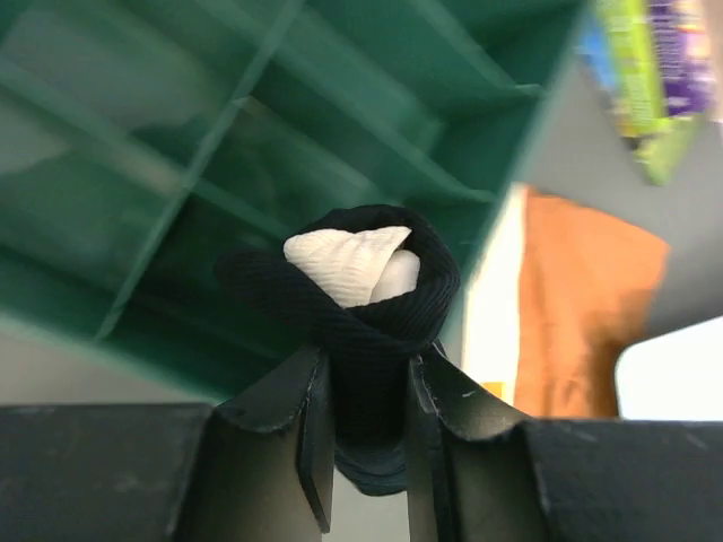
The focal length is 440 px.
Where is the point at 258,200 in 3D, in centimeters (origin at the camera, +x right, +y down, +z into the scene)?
(-5.7, -3.7, 22.8)

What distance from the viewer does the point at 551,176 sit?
1.060 ft

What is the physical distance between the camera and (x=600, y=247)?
34.1 cm

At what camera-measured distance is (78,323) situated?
5.55 inches

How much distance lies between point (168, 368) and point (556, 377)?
275 mm

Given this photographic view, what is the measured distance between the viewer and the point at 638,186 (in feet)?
1.209

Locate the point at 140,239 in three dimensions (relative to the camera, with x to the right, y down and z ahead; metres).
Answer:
(-0.106, -0.015, 0.206)

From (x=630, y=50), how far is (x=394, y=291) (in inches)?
12.49

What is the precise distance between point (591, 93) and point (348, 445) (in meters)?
0.336

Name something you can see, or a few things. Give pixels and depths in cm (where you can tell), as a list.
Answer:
- black briefs (379, 350): 10.6 cm
- green tray (171, 169)

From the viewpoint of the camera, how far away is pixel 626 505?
0.096ft

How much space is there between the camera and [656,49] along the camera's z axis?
31.0cm

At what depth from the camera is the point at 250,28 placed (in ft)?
0.615

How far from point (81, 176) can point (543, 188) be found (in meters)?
0.285

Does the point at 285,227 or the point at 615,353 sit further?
the point at 615,353

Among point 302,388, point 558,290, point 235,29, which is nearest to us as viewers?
point 302,388

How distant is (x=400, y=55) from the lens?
0.771 ft

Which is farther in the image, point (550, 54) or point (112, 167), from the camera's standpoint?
point (550, 54)
